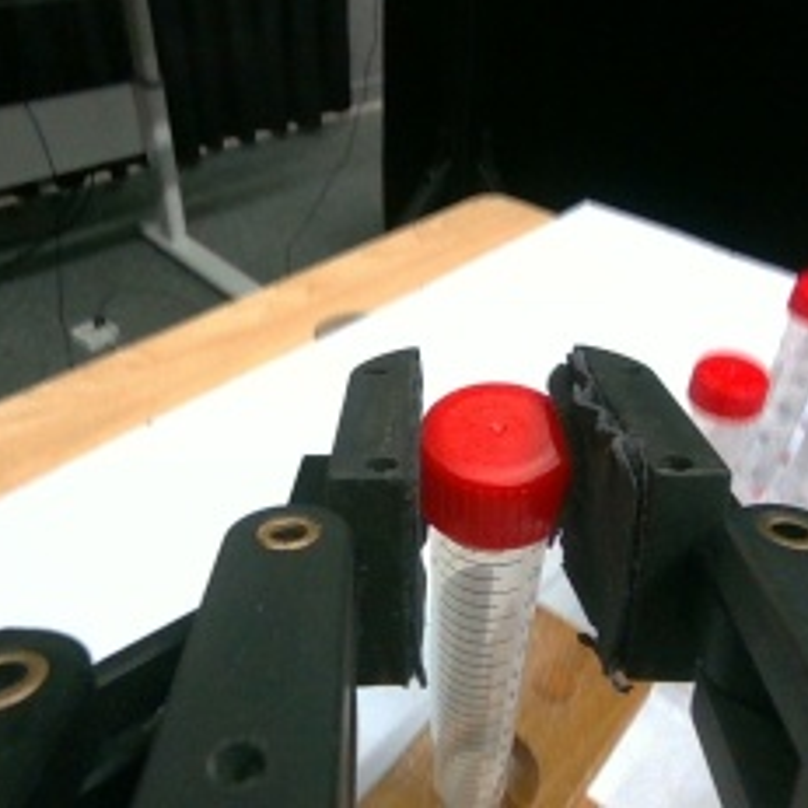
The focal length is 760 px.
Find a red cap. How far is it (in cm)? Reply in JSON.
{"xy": [491, 431], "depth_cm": 8.8}
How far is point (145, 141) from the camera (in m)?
1.680
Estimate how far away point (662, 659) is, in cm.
8.0
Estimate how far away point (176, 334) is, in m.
0.481
